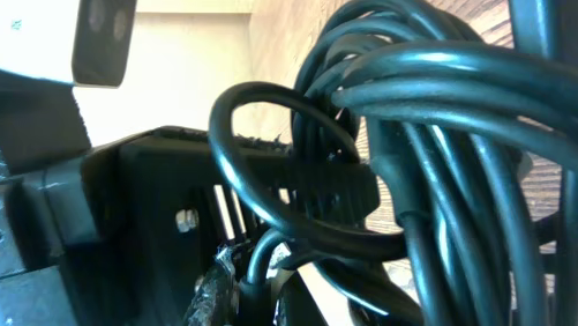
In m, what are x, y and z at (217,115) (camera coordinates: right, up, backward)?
(-0.017, 0.011, -0.088)

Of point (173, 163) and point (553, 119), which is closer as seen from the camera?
point (553, 119)

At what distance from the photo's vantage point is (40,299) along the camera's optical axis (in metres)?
0.077

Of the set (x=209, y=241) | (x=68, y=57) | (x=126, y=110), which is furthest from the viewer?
(x=126, y=110)

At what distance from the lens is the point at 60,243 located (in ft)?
0.260

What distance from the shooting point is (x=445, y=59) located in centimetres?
6.9

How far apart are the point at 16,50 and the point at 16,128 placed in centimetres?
2.0

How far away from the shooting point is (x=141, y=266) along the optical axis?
0.322 ft

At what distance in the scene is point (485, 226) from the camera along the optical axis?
7.1cm

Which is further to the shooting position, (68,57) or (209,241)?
(209,241)

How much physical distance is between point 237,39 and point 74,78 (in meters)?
0.872

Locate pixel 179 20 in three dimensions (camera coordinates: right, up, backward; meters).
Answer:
(-0.260, 0.337, -0.859)

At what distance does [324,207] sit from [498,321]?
60mm

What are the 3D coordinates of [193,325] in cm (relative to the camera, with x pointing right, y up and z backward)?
(-1.7, -2.9, -6.6)

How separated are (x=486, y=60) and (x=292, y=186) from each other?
0.211 ft

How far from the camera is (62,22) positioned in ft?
0.288

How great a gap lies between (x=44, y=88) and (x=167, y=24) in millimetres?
834

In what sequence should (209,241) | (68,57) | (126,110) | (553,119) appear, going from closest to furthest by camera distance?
(553,119), (68,57), (209,241), (126,110)

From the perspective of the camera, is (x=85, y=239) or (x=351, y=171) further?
(x=351, y=171)

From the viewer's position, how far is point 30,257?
0.076 m

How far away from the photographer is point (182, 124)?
865 mm

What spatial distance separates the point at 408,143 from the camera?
82 millimetres

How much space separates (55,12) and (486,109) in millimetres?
99
